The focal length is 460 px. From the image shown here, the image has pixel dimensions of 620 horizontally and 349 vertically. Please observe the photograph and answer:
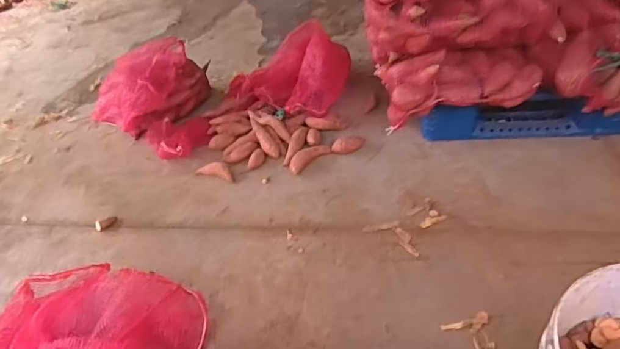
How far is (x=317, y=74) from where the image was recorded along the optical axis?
4.578 feet

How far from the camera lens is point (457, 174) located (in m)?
1.24

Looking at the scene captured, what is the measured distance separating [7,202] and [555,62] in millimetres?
1578

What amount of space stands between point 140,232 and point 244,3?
1.50m

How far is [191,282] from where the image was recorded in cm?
109.5

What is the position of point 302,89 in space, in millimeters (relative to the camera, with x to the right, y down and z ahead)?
(-24, -269, 1450)

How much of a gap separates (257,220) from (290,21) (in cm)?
126.0

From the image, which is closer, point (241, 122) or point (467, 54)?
point (467, 54)

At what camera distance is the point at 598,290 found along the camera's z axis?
24.12 inches

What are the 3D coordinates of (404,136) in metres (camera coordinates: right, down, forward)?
(0.287, -0.114, 1.384)

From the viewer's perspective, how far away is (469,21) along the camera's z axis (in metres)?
1.08

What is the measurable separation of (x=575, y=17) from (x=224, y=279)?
1056 mm

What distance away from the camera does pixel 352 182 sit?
1283 mm

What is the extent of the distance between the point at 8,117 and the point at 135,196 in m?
0.76

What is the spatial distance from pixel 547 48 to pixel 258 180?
839mm

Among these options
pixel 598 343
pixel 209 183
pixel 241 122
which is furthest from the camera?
pixel 241 122

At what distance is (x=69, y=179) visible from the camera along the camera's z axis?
4.617 feet

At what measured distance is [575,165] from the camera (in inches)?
47.59

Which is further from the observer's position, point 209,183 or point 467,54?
point 209,183

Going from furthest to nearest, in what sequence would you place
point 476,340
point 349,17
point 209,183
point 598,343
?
point 349,17, point 209,183, point 476,340, point 598,343

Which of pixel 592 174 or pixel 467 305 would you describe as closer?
pixel 467 305

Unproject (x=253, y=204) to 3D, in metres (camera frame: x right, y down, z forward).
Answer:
(-0.157, 0.082, 1.264)

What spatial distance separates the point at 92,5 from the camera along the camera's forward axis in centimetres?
239.7
